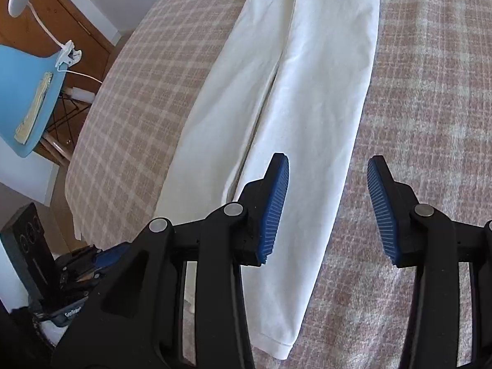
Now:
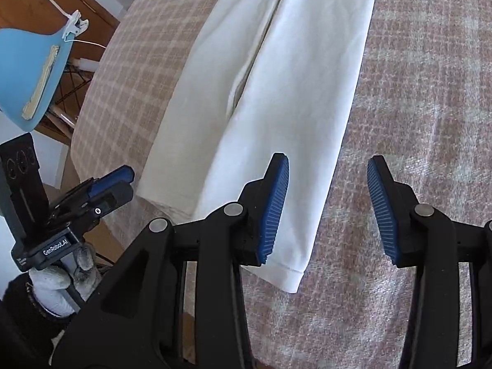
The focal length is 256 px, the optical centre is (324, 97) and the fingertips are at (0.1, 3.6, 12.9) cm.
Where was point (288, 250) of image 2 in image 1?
[279, 331]
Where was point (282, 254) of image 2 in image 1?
[274, 334]
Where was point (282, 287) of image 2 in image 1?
[274, 356]
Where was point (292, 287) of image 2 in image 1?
[283, 356]
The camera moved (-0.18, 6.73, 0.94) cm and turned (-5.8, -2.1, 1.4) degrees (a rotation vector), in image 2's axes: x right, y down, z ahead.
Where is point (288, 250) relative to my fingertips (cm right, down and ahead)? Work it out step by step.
Same point in image 1: (279, 331)
Lens distortion: too large to triangulate
Depth ≈ 14.5 cm
Right of the camera ≈ -2.4 cm
Down from the camera ≈ 10.1 cm
Offset = (right, down, depth) - fingertips = (-2.4, 10.1, 14.5) - (0.1, 3.6, 12.9) = (-2.5, 6.5, 1.6) cm
Between the fingers? no
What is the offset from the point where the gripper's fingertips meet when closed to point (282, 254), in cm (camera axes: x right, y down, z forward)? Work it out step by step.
Same point in image 1: (274, 334)
Lens distortion: too large to triangulate
Depth ≈ 14.3 cm
Right of the camera ≈ -2.8 cm
Down from the camera ≈ 10.3 cm
Offset = (right, down, depth) - fingertips = (-2.8, 10.3, 14.3) - (0.1, 3.6, 12.9) = (-2.9, 6.7, 1.4) cm
Between the fingers? no
